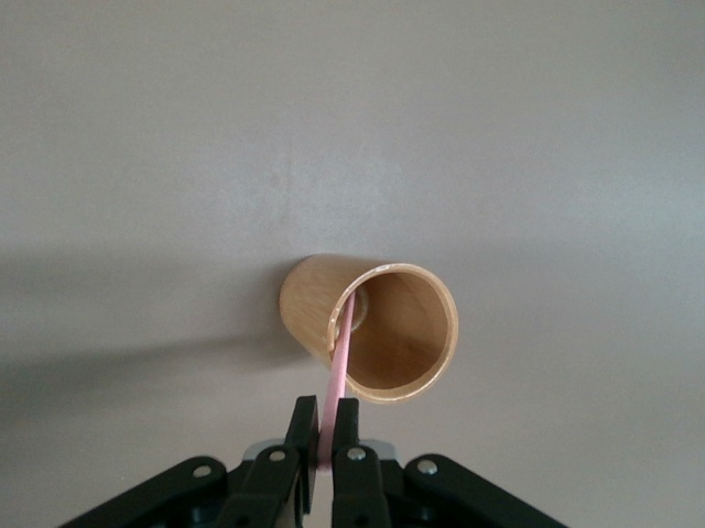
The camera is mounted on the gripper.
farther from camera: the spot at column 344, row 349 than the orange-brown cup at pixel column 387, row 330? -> nope
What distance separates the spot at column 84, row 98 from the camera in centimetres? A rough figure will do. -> 27 cm
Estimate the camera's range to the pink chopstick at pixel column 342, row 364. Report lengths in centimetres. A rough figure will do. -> 20 cm
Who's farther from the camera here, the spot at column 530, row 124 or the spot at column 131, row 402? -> the spot at column 530, row 124
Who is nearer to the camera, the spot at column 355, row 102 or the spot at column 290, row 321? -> the spot at column 290, row 321
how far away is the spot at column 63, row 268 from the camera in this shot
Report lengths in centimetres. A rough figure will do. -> 28 cm
